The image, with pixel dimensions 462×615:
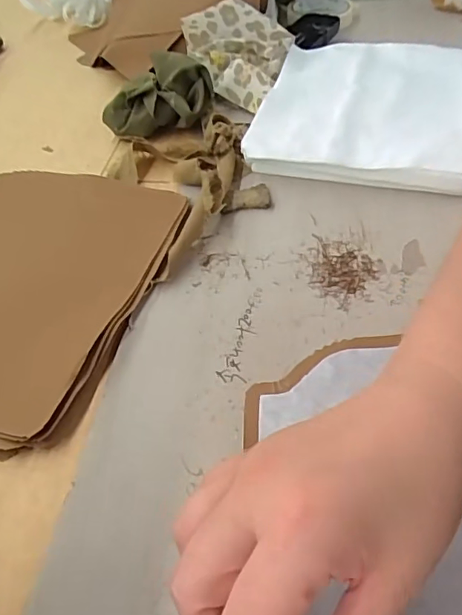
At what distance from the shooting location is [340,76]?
513 mm

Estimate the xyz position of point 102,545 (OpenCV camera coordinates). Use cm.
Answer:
(-6.7, 12.5, 27.8)

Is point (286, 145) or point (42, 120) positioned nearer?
point (286, 145)

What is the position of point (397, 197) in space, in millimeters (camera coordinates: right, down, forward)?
(148, -98, 431)

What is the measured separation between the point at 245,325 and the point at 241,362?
0.103 feet

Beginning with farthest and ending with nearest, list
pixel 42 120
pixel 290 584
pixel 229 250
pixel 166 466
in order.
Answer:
pixel 42 120, pixel 229 250, pixel 166 466, pixel 290 584

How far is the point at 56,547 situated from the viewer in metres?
0.282

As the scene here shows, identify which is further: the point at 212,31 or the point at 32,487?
the point at 212,31

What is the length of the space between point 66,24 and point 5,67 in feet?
0.386

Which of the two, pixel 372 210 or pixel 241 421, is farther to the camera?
pixel 372 210

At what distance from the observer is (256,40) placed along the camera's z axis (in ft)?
1.881

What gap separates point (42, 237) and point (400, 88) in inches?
15.07

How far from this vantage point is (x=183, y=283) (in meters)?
0.388

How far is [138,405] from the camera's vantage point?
12.86 inches

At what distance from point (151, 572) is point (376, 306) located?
219 mm

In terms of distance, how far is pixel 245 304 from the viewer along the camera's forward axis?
372mm

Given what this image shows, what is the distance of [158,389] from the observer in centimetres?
33.3

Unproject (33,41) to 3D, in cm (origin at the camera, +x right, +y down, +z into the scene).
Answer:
(-27.9, -37.6, 70.7)

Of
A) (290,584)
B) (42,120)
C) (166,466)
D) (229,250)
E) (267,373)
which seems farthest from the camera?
(42,120)

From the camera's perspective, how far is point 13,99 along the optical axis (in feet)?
1.960

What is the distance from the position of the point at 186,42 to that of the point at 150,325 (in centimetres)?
36.6

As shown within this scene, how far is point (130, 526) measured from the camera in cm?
28.3

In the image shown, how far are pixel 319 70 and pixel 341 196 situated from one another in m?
0.182
